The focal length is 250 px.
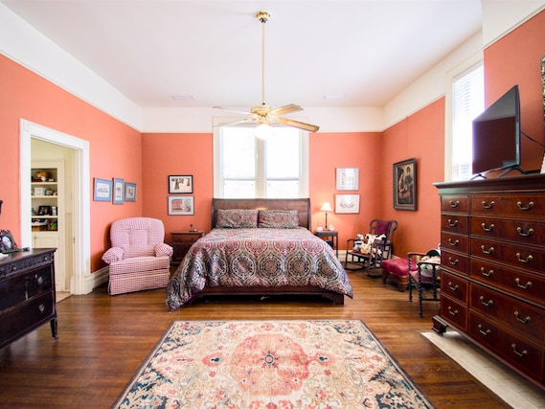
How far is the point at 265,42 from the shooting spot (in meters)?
3.15

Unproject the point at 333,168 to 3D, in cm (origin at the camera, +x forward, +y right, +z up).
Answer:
(560, 136, 82)

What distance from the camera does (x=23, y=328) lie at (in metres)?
1.99

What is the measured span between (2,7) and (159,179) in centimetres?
332

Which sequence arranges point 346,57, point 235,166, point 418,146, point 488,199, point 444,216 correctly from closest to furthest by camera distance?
point 488,199, point 444,216, point 346,57, point 418,146, point 235,166

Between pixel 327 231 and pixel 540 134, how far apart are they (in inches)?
136

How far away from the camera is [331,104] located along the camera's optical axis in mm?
5408

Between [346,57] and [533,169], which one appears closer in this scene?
[533,169]

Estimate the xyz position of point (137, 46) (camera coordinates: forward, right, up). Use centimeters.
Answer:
(313, -177, 207)

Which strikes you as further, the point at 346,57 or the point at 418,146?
the point at 418,146

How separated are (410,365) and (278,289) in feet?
5.33

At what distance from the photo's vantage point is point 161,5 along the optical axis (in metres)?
2.47

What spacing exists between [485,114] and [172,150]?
5.13m

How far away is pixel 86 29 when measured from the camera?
2.76m

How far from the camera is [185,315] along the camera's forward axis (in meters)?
2.89

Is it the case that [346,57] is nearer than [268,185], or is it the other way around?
[346,57]

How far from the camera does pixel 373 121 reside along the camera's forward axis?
5.58 meters

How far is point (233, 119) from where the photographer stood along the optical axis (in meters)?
5.46

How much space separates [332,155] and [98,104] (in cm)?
453

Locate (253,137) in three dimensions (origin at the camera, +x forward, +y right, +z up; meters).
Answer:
(5.52, -0.45, 1.51)

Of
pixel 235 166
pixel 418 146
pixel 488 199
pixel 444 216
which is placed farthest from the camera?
pixel 235 166

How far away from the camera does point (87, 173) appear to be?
3.59 metres

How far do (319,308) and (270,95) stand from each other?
12.7ft
